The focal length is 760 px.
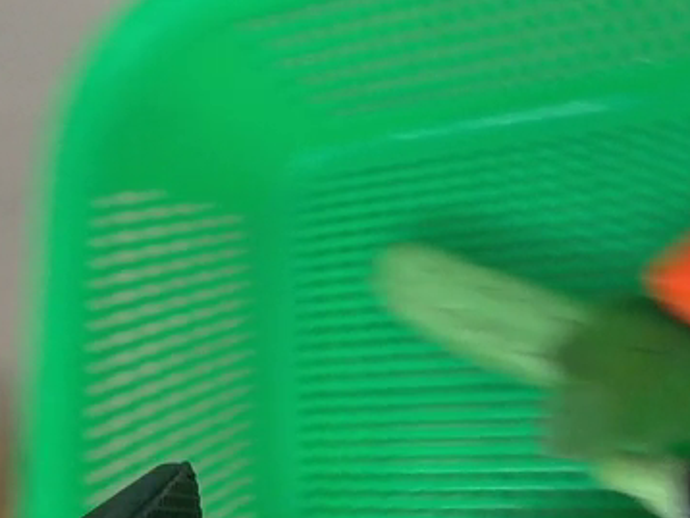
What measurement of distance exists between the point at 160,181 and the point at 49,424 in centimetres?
9.3

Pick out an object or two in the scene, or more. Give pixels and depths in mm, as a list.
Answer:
- green basket [103, 143]: 279 mm
- green cucumber [467, 312]: 259 mm

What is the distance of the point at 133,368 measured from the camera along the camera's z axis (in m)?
0.279

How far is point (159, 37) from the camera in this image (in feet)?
0.894

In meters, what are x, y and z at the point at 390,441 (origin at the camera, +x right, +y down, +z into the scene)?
(0.018, 0.073, 0.303)

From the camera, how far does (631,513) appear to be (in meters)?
0.256

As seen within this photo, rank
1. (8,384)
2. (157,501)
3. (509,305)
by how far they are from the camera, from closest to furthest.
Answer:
(157,501) → (509,305) → (8,384)

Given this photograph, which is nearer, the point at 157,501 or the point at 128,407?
the point at 157,501

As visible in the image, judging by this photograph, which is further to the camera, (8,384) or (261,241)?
(8,384)

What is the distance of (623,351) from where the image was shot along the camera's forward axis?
234 mm

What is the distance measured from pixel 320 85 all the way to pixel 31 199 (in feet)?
0.646

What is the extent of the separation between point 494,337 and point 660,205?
0.269 feet

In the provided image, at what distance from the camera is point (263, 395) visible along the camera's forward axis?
321 mm

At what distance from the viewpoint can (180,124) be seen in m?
0.294

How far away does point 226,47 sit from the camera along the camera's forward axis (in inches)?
10.97

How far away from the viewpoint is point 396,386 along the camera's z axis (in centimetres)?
30.5

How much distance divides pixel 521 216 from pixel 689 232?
64 mm

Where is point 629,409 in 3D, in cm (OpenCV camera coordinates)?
(9.0, 4.8, 23.1)
